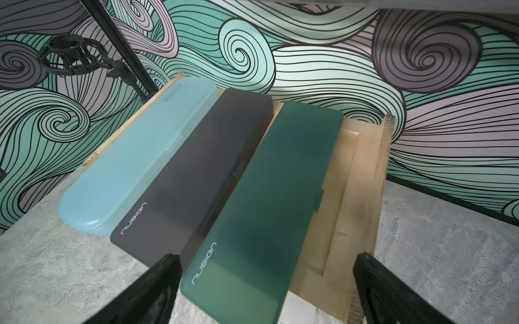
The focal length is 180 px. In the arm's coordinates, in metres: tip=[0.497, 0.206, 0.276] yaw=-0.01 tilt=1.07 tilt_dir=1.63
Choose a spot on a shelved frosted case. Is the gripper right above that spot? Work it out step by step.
Shelved frosted case: at (235, 282)
Spot straight below the gripper: (272, 273)
Offset right in the image ~ -0.028 m
Offset up in the image ~ -0.005 m
Image right, in the arm's axes = (cos(yaw), sin(yaw)) = (cos(-0.01), sin(-0.01)) = (1.000, -0.010)
Image up, in the arm's axes = (-sin(yaw), cos(yaw)) = (0.010, 1.000)
Move = offset right * image right + offset up * image up = -0.028 * (1.000, -0.010) + (-0.005) * (0.010, 1.000) = (-0.028, -0.005) m
Target = tip + move = (0.497, 0.206) + (-0.028, -0.005) = (0.469, 0.201) m
Distance to move = sqrt((-0.028)**2 + (-0.005)**2) = 0.028 m
Lined up (within 0.02 m)? 0.028 >= 0.02, so no
